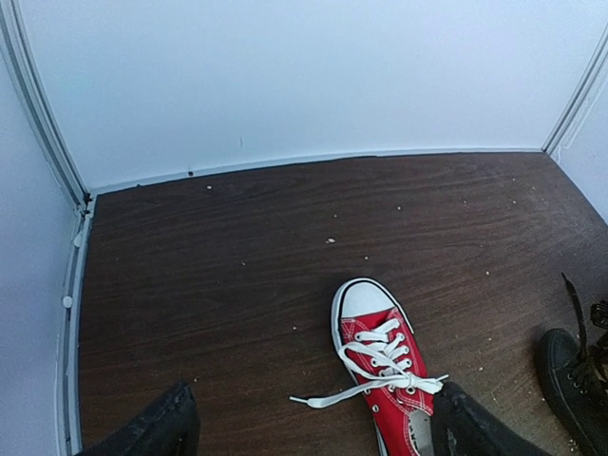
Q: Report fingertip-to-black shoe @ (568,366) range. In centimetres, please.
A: 42.7
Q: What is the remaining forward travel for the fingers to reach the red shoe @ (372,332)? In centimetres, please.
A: 19.2
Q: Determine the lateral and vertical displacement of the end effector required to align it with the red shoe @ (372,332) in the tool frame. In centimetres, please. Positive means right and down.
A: [6.1, 13.8]
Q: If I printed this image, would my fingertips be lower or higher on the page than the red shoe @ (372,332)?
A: lower
